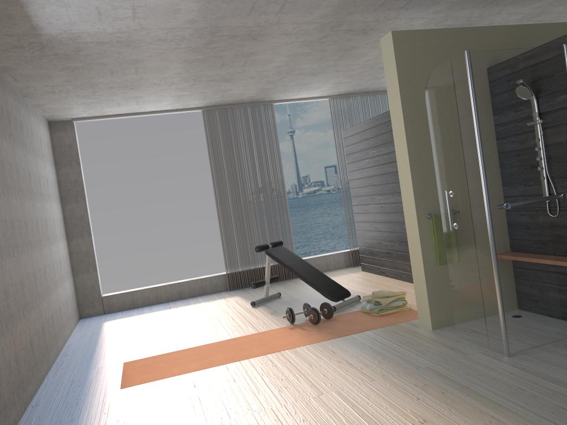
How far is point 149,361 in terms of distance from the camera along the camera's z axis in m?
4.40

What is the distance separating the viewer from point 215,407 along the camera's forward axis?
10.5 ft

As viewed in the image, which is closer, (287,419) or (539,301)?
(287,419)

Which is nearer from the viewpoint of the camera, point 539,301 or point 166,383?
point 539,301

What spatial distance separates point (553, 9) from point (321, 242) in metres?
32.6

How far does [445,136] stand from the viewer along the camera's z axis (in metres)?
3.60

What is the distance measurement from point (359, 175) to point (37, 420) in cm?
499

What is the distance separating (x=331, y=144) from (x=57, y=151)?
1214 inches

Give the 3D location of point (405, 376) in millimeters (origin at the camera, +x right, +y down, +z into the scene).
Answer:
(807, 1085, 3244)

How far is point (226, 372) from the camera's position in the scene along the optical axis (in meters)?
3.83

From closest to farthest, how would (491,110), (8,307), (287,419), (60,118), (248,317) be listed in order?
(287,419)
(491,110)
(8,307)
(248,317)
(60,118)

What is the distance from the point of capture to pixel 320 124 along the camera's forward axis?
120 feet

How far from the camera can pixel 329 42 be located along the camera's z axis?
497 cm

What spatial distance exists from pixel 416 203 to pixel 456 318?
97 cm

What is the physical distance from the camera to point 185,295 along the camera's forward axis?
725 cm

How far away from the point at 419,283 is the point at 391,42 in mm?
2037

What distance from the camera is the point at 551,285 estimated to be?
3.42 metres

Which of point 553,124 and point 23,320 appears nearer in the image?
point 553,124

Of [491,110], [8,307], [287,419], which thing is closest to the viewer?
[287,419]

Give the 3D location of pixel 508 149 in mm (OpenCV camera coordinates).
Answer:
(1527, -426, 3331)

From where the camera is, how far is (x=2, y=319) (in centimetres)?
341

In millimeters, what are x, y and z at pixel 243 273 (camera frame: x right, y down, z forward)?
(-601, 929, 7457)

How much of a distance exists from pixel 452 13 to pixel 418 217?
203cm
